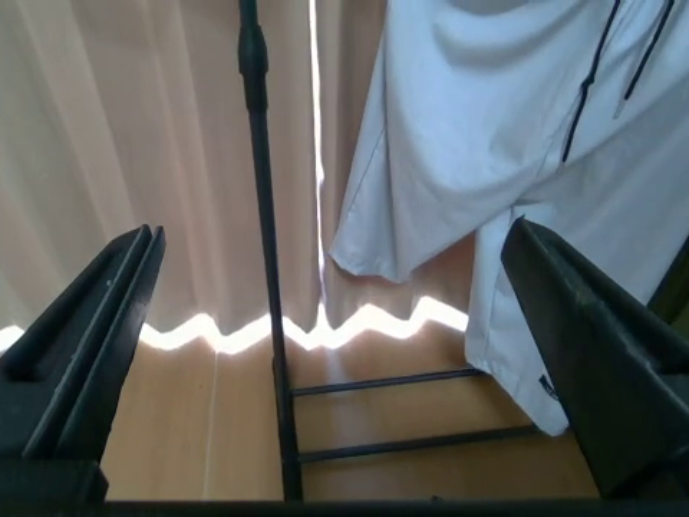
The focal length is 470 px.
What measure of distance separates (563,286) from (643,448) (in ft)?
0.147

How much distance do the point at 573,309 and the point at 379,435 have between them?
100.4 cm

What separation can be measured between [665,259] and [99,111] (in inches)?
35.63

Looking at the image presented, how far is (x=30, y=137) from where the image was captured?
2.763 feet

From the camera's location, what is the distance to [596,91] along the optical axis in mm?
540

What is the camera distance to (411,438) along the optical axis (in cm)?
105.7

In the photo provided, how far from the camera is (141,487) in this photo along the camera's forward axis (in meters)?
0.966

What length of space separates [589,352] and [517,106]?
56.7 cm

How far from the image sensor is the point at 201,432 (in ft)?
3.491

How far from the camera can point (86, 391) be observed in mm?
100

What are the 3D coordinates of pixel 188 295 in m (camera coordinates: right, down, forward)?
(-0.403, 0.094, 1.189)

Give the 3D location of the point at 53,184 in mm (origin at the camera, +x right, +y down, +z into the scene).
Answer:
(-597, -152, 915)

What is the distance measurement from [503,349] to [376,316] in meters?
0.516

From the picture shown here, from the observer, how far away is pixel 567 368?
132 millimetres

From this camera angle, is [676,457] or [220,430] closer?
[676,457]

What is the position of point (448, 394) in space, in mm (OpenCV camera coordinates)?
(241, 319, 1144)

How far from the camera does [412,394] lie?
1141mm

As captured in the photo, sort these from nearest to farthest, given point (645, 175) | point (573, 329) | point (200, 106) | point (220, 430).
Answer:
point (573, 329), point (645, 175), point (200, 106), point (220, 430)

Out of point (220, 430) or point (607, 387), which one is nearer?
point (607, 387)

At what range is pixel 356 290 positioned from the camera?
4.024ft

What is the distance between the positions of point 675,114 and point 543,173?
139 millimetres

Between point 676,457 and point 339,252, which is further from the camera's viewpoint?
point 339,252

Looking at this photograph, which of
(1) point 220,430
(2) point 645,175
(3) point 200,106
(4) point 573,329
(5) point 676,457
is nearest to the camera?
(5) point 676,457
